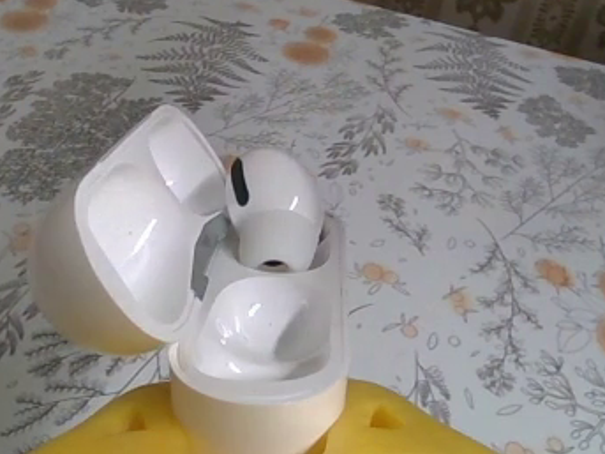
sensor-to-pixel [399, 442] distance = 3 inches.
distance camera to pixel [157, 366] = 12 inches.
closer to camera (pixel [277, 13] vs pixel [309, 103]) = Pixel [309, 103].
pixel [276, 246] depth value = 4 inches.
